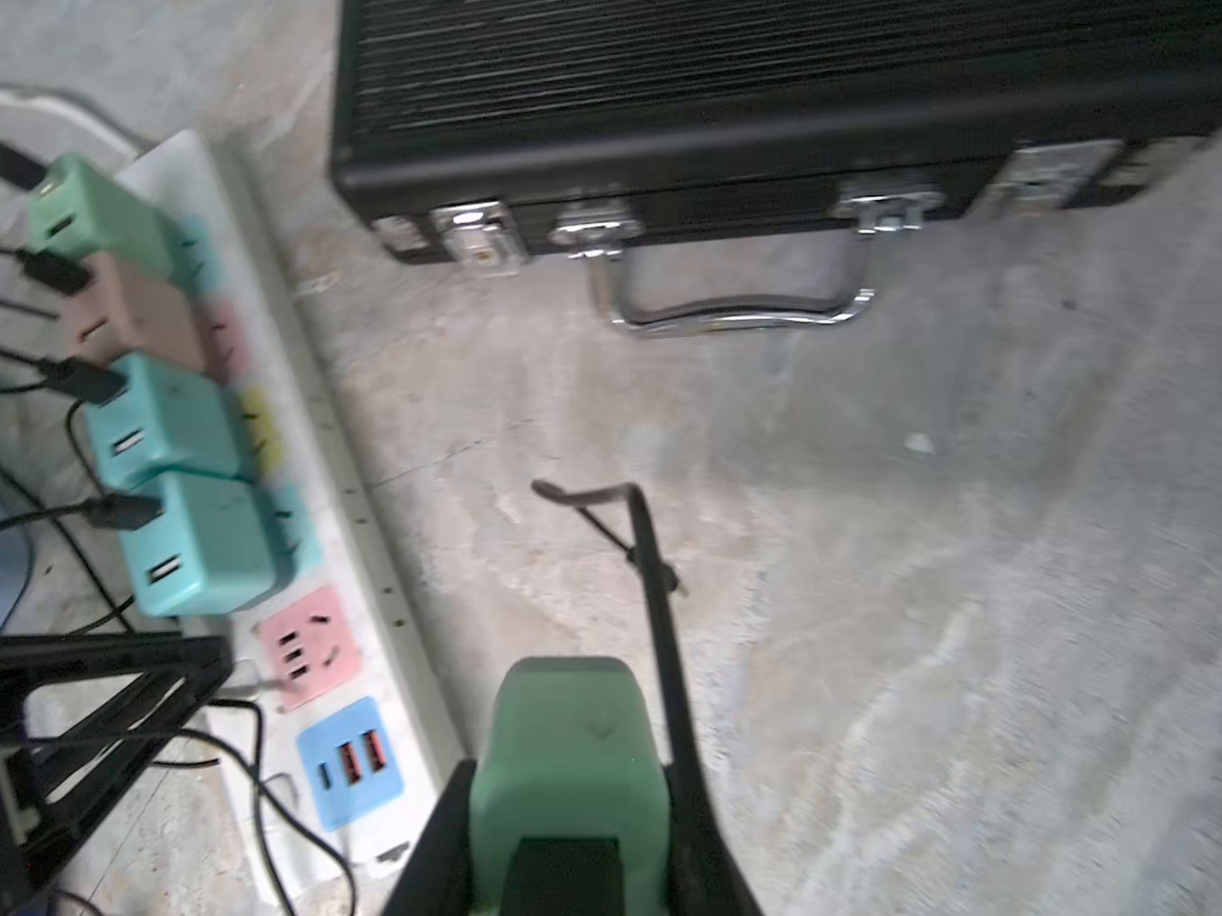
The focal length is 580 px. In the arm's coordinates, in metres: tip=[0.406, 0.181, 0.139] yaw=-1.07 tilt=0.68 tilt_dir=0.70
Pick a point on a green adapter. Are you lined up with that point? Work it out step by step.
Green adapter: at (565, 726)
Going straight down, the gripper lands at: (565, 797)
Offset right in the picture ≈ 0.003 m
Offset up in the picture ≈ 0.013 m
Picture right, in the arm's axes = (cos(yaw), sin(yaw)) = (cos(-1.07), sin(-1.07)) = (0.480, -0.877)
Picture up, in the arm's axes = (-sin(yaw), cos(yaw)) = (0.877, 0.480)
Move = offset right × picture right + offset up × picture up = 0.003 × (0.480, -0.877) + 0.013 × (0.877, 0.480) = (0.013, 0.004) m
New position = tip + move = (0.406, 0.181) + (0.013, 0.004) = (0.419, 0.185) m
Length of the move = √(0.013² + 0.004²) = 0.014 m
Lined up (within 0.02 m)? 0.014 < 0.02, so yes
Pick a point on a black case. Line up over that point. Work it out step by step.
Black case: at (793, 77)
Going straight down, the gripper lands at: (565, 797)
Offset right in the picture ≈ 0.062 m
Offset up in the picture ≈ 0.185 m
Picture right, in the arm's axes = (cos(yaw), sin(yaw)) = (cos(-1.07), sin(-1.07)) = (0.480, -0.877)
Picture up, in the arm's axes = (-sin(yaw), cos(yaw)) = (0.877, 0.480)
Move = offset right × picture right + offset up × picture up = 0.062 × (0.480, -0.877) + 0.185 × (0.877, 0.480) = (0.192, 0.034) m
New position = tip + move = (0.406, 0.181) + (0.192, 0.034) = (0.598, 0.215) m
Length of the move = √(0.192² + 0.034²) = 0.195 m
Lined up already (within 0.02 m)? 0.195 ≥ 0.02, so no
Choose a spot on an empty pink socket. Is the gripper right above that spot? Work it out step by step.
Empty pink socket: at (307, 642)
Going straight down, the gripper lands at: (565, 797)
Offset right in the picture ≈ -0.114 m
Offset up in the picture ≈ 0.013 m
Picture right, in the arm's axes = (cos(yaw), sin(yaw)) = (cos(-1.07), sin(-1.07)) = (0.480, -0.877)
Picture up, in the arm's axes = (-sin(yaw), cos(yaw)) = (0.877, 0.480)
Move = offset right × picture right + offset up × picture up = -0.114 × (0.480, -0.877) + 0.013 × (0.877, 0.480) = (-0.043, 0.106) m
New position = tip + move = (0.406, 0.181) + (-0.043, 0.106) = (0.363, 0.287) m
Length of the move = √((-0.043)² + 0.106²) = 0.114 m
Lined up (within 0.02 m)? 0.114 ≥ 0.02, so no
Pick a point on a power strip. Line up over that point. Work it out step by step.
Power strip: at (307, 388)
Going straight down, the gripper lands at: (565, 797)
Offset right in the picture ≈ -0.128 m
Offset up in the picture ≈ 0.109 m
Picture right, in the arm's axes = (cos(yaw), sin(yaw)) = (cos(-1.07), sin(-1.07)) = (0.480, -0.877)
Picture up, in the arm's axes = (-sin(yaw), cos(yaw)) = (0.877, 0.480)
Move = offset right × picture right + offset up × picture up = -0.128 × (0.480, -0.877) + 0.109 × (0.877, 0.480) = (0.034, 0.165) m
New position = tip + move = (0.406, 0.181) + (0.034, 0.165) = (0.440, 0.346) m
Length of the move = √(0.034² + 0.165²) = 0.168 m
Lined up already (within 0.02 m)? 0.168 ≥ 0.02, so no
